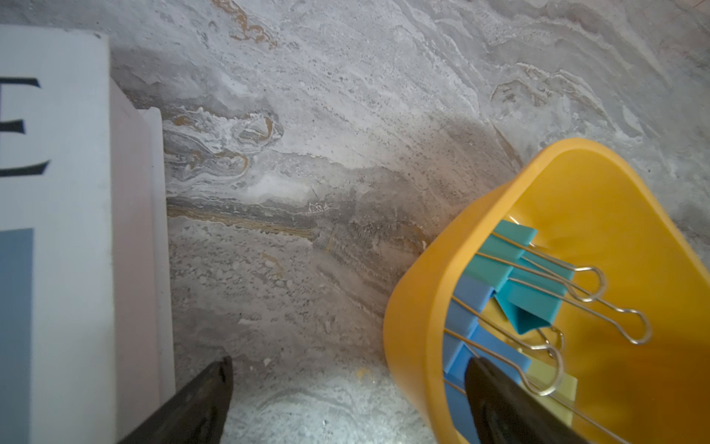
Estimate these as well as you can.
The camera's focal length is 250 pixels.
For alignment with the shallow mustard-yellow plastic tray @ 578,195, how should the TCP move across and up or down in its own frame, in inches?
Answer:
right by 4.8 in, up by 1.6 in
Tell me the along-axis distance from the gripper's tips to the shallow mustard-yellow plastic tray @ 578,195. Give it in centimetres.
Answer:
6.4 cm
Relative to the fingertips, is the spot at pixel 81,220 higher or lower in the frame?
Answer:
higher
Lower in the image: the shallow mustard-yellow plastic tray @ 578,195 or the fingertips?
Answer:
the fingertips
